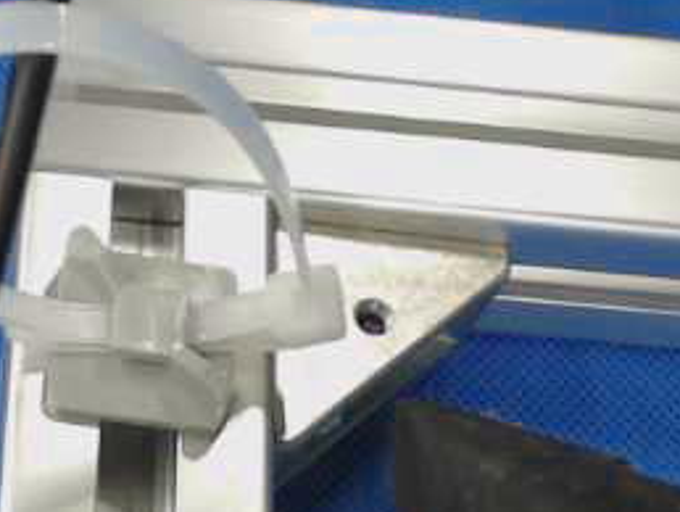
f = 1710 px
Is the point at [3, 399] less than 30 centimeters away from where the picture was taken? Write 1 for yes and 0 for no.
1
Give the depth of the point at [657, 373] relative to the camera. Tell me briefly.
About 23.7 centimeters from the camera.
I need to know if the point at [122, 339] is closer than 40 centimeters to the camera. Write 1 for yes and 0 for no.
1
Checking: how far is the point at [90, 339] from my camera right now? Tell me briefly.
Maybe 18.0 centimeters.
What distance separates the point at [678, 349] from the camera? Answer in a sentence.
I'd say 23.9 centimeters.
